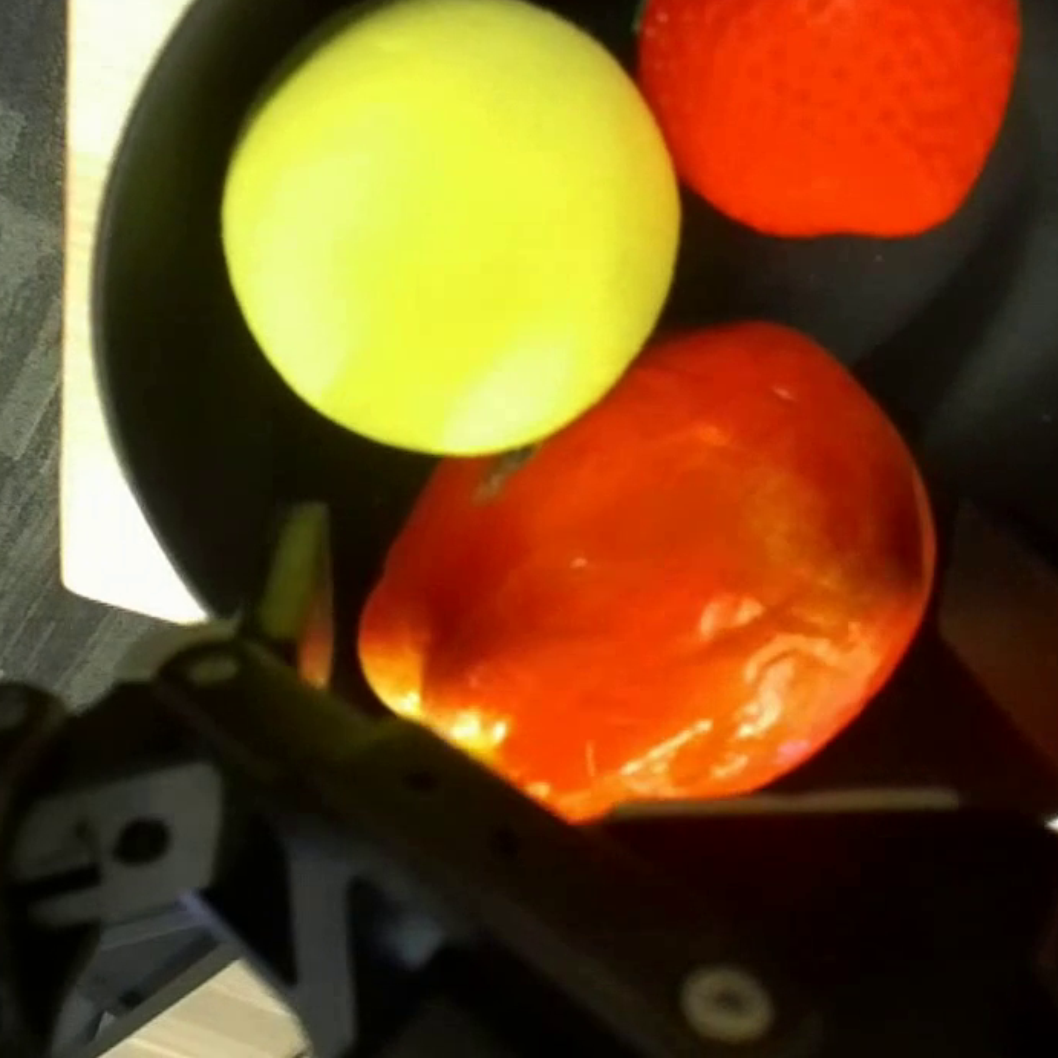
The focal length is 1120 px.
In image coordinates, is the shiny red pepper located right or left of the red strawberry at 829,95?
Left

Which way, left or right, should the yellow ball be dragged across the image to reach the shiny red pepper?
Right

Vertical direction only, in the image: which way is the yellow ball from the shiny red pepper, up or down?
Up

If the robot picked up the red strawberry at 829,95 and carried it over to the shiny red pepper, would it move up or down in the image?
Down

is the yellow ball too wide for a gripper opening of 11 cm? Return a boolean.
False

